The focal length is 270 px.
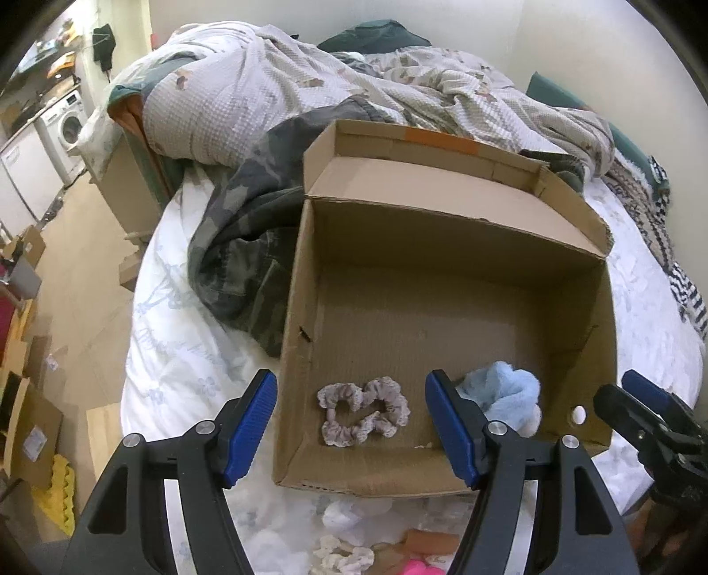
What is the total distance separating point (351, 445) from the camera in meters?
0.213

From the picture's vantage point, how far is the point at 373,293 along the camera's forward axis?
261mm

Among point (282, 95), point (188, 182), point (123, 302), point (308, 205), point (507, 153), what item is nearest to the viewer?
point (308, 205)

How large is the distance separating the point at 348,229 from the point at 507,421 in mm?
193

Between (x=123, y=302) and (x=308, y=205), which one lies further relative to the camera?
(x=123, y=302)

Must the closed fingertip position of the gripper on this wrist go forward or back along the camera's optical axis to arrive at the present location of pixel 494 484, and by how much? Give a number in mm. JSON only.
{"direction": "back", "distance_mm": 81}

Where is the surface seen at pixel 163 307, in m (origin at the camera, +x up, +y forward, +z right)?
(-0.007, 0.263, -0.217)

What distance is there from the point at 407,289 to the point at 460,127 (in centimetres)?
31.2

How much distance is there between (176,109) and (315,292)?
34.7 cm

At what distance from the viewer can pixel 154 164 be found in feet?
1.068

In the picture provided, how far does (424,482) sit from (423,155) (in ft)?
1.103

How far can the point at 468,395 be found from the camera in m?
0.213

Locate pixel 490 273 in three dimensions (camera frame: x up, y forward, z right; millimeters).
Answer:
(28, 247, 139)

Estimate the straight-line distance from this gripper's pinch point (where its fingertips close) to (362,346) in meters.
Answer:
0.116

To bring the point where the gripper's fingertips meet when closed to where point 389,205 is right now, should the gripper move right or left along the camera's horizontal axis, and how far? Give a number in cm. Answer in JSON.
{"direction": "right", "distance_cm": 2.5}

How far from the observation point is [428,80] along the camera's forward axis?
45.3 centimetres

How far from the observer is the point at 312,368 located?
0.237 m

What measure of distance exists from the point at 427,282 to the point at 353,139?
193 millimetres

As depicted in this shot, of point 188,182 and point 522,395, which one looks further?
point 188,182

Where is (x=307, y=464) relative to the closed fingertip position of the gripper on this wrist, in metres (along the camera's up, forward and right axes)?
(-0.078, 0.032, -0.029)

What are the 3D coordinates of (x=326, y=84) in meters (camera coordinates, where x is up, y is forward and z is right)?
(0.380, 0.368, -0.043)

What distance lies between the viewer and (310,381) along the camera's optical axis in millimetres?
233

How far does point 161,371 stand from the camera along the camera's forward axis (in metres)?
0.227

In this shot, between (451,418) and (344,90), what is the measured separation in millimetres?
531

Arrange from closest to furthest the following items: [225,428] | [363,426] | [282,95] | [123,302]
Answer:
[225,428] < [363,426] < [282,95] < [123,302]

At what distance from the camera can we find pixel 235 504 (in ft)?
0.569

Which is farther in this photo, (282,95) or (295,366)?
(282,95)
